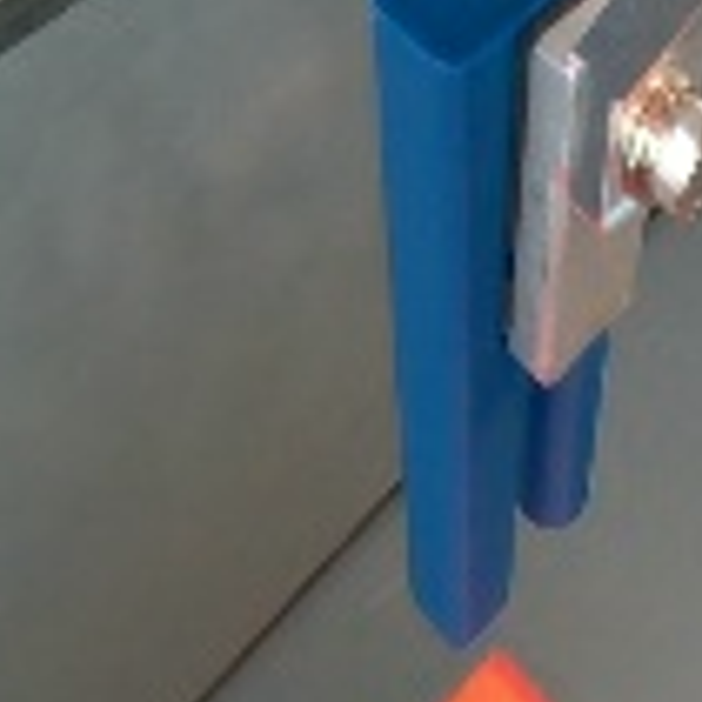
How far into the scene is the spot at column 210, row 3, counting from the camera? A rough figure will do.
Around 47 cm.
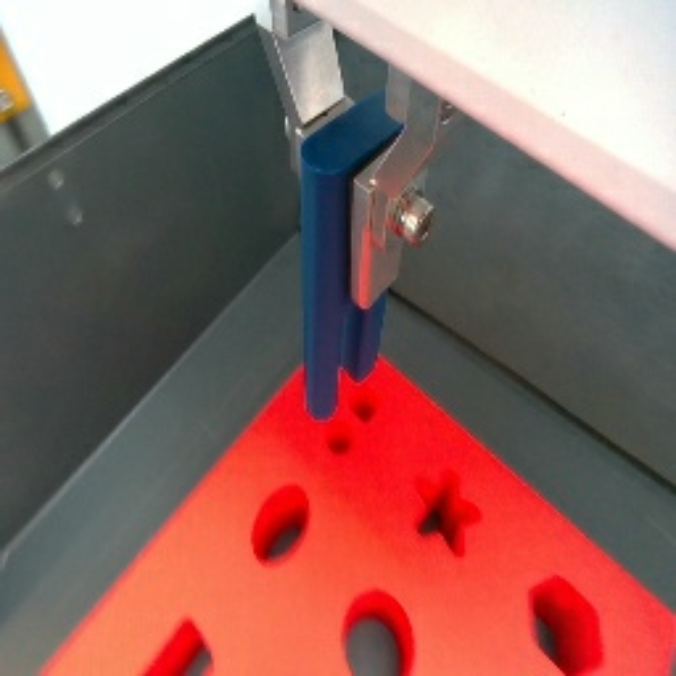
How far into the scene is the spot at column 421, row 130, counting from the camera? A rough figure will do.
Around 10 cm.
